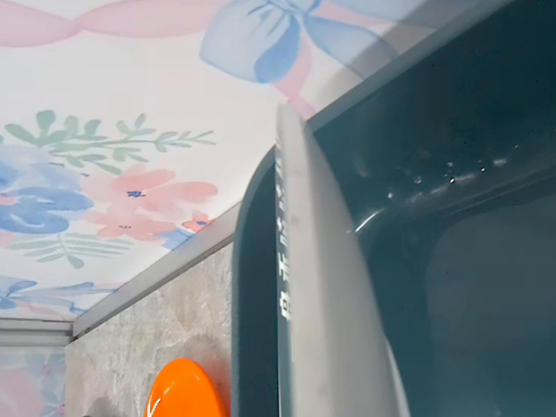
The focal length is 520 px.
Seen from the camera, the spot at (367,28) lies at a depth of 286mm.
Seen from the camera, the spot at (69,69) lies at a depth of 326mm.
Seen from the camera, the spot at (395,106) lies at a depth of 214mm.
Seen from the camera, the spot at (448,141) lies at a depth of 229mm.
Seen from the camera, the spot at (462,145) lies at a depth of 226mm.
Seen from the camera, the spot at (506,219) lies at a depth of 214mm.
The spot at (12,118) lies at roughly 368mm from the camera.
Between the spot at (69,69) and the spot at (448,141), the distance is 213mm.
